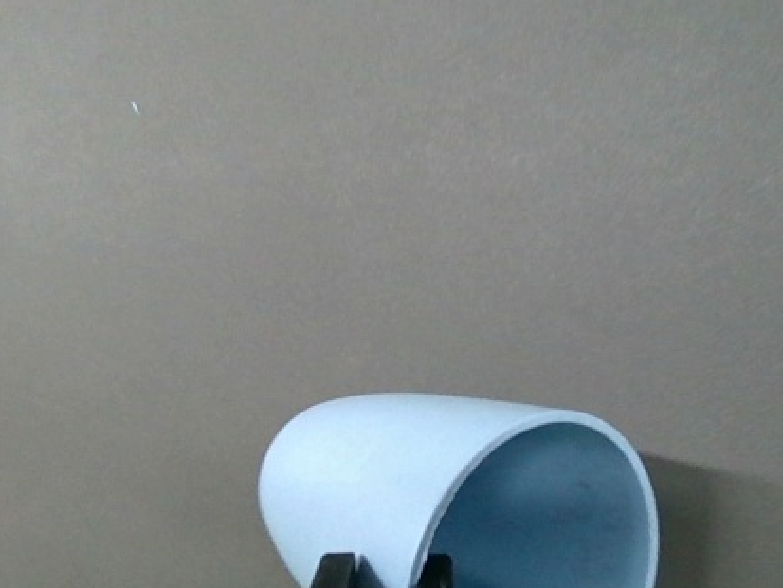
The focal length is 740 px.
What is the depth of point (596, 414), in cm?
22.1
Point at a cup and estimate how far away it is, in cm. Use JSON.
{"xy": [391, 467], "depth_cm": 16.5}
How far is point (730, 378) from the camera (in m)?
0.200
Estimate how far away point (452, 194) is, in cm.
25.1
